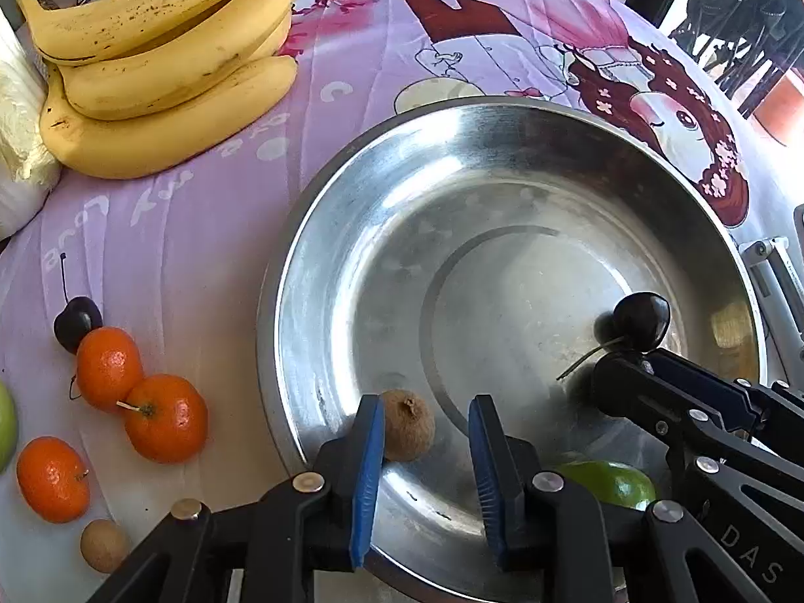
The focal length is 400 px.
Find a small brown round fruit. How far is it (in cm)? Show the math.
Pixel: (409, 425)
Edge pixels: (407, 390), (410, 461)
Size in pixels = sqrt((410 - 407)**2 + (461 - 390)**2) = 71 px
Real size ~ 2.6 cm
Distance = focal length * real size / size in pixels = 400 * 2.6 / 71 = 14.6 cm
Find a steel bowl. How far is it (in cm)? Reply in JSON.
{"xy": [294, 261], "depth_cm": 14.4}
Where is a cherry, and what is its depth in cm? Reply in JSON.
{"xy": [76, 321], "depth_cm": 13.4}
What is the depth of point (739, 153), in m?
0.239
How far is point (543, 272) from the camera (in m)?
0.188
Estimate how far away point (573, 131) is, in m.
0.189
